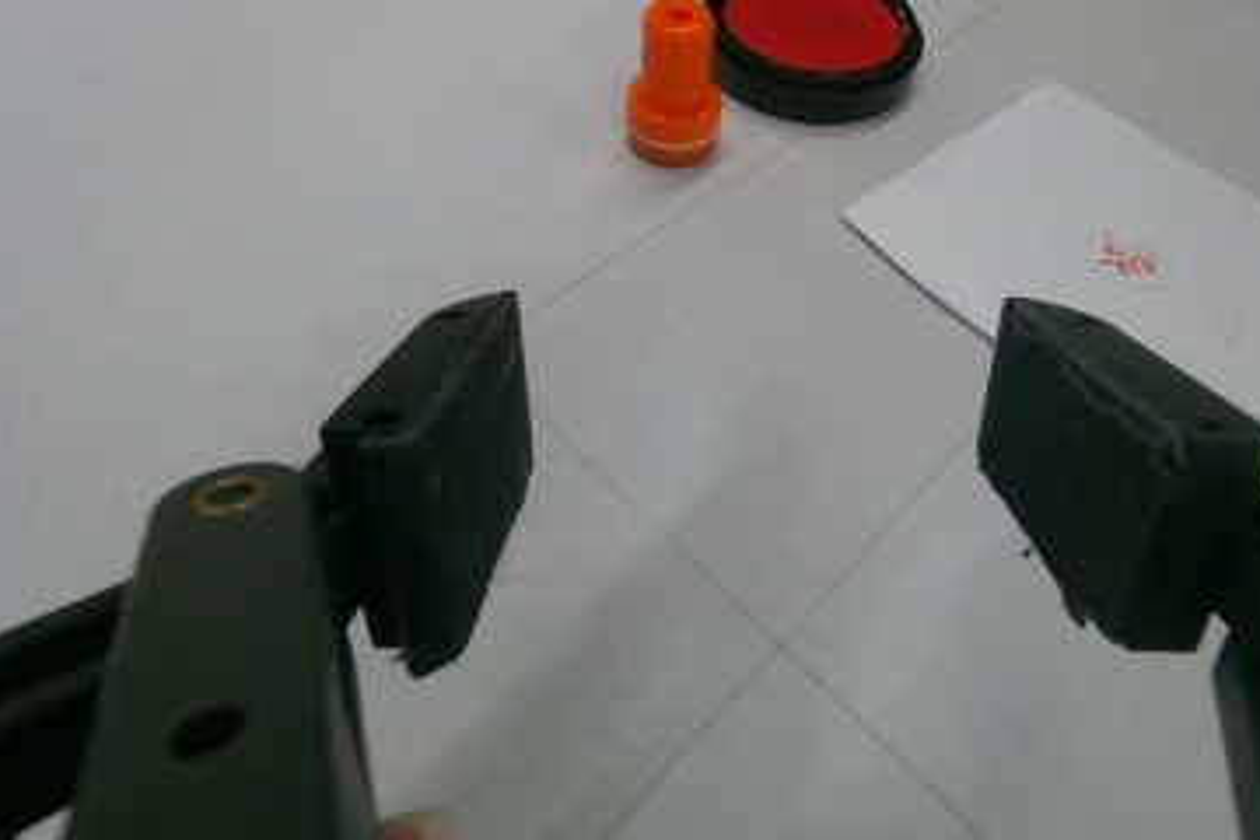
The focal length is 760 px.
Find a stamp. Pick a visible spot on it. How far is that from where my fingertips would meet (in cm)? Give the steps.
Where the fingertips would meet: at (740, 387), depth ≈ 10.8 cm
Stamp: at (673, 85), depth ≈ 19.1 cm
Forward = object depth − fingertip depth = 19.1 − 10.8 = 8.3 cm
Right of the fingertips ≈ -1.3 cm
Down from the fingertips ≈ -8.0 cm
Distance = √(forward² + right² + down²) = √(8.3² + (-1.3)² + (-8.0)²) = 11.6 cm
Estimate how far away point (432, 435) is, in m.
0.078
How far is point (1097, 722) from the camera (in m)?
0.136
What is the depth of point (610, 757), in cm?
12.5
